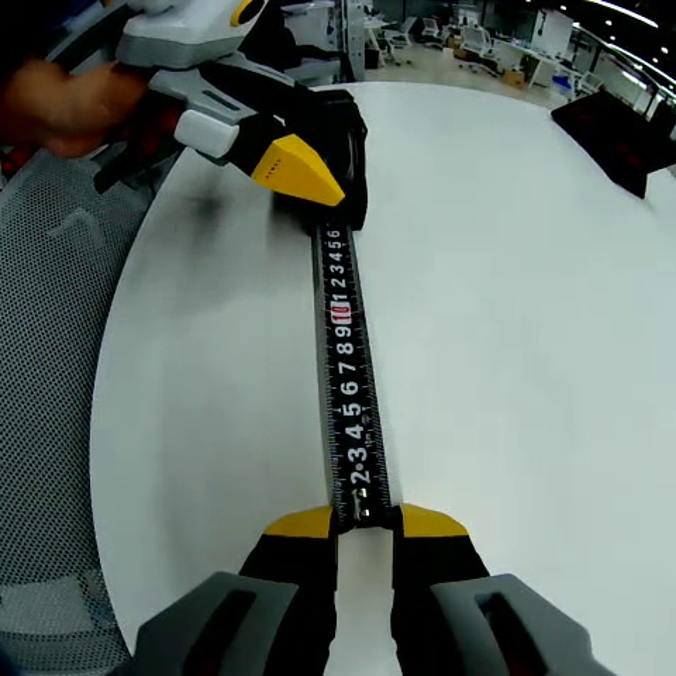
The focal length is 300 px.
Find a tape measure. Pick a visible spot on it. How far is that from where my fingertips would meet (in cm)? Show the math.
Where the fingertips would meet: at (375, 495), depth ≈ 12.5 cm
Tape measure: at (355, 449), depth ≈ 11.4 cm
Ahead = object depth − fingertip depth = 11.4 − 12.5 = -1.1 cm
Right of the fingertips ≈ -0.9 cm
Down from the fingertips ≈ -2.6 cm
Distance = √(ahead² + right² + down²) = √((-1.1)² + (-0.9)² + (-2.6)²) = 3.0 cm
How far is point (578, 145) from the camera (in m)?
0.259
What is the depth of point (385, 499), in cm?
10.7
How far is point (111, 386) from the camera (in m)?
0.146
